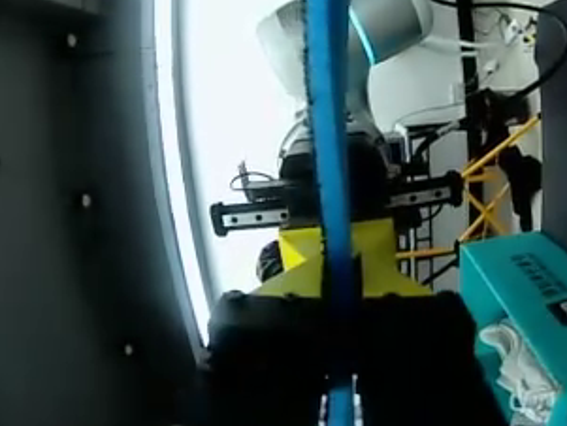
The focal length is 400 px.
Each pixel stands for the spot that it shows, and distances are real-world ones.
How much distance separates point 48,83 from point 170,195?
4.344 feet

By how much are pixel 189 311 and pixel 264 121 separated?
5.945 feet

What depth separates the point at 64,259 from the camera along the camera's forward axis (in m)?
2.855

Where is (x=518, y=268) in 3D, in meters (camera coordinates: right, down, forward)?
(0.351, 0.104, 0.531)

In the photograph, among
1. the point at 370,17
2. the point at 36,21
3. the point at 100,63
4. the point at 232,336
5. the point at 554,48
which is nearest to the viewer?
the point at 232,336

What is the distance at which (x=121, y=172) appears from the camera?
3.129 m

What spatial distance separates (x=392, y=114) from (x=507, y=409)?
104.21 inches

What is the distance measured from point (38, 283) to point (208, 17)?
2495 millimetres

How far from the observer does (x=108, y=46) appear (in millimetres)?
2818

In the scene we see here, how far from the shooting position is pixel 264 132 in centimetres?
309.3

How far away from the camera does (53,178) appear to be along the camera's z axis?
272.6 centimetres

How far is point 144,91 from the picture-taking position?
9.352 ft

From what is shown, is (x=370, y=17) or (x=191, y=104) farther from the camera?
(x=191, y=104)

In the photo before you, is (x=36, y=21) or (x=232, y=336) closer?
(x=232, y=336)

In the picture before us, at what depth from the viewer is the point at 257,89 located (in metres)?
3.003

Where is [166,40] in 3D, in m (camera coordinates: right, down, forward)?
(-0.922, -1.250, 2.721)

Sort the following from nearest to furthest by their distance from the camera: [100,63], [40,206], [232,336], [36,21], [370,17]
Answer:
[232,336] → [370,17] → [36,21] → [40,206] → [100,63]

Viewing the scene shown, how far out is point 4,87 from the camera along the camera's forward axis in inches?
82.87

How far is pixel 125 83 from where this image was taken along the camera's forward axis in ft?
9.536

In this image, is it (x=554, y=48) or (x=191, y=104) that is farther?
(x=191, y=104)

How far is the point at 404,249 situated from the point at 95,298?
2606mm

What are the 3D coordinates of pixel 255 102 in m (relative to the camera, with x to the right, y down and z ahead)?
(-0.230, -0.857, 3.037)

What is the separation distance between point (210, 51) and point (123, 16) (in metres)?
0.803
